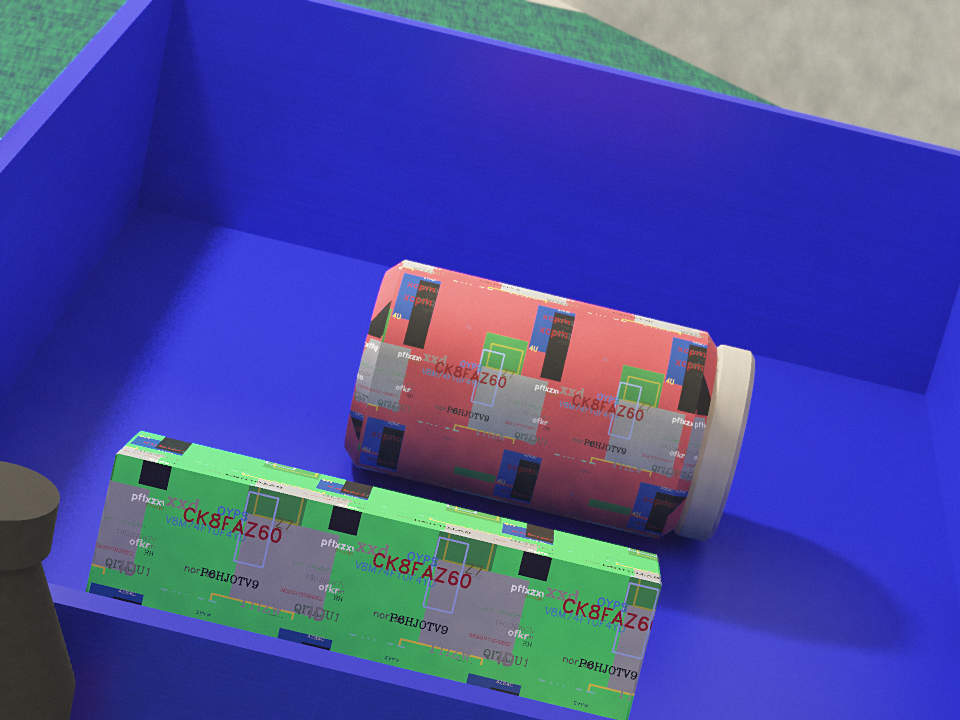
Query: I'd like to know which is nearer the camera: the point at column 811, row 688 or the point at column 353, row 18.
Result: Of the point at column 811, row 688 and the point at column 353, row 18, nearest the camera position is the point at column 811, row 688.
Query: So how far away from us is the jar seen at column 549, row 403 in this picture?
Result: The jar seen at column 549, row 403 sits 38.8 in from the camera.
Query: how far away is the point at column 824, row 103 from the camera in this shot
Result: The point at column 824, row 103 lies at roughly 197.2 in from the camera.
Query: Which has more distance from the camera: the point at column 502, row 175 or the point at column 641, row 365?
Result: Comparing the point at column 502, row 175 and the point at column 641, row 365, the more distant object is the point at column 502, row 175.
Query: Find the depth of the point at column 416, row 470.
Result: The distance from the camera to the point at column 416, row 470 is 39.6 in.
Query: Depth estimate for the point at column 707, row 586, please.
Result: Seen from the camera, the point at column 707, row 586 lies at a depth of 39.5 in.
Query: Using depth, how far is the point at column 811, row 688 from the jar seen at column 549, row 403?
Result: Going straight from the point at column 811, row 688 to the jar seen at column 549, row 403 covers 5.6 in.
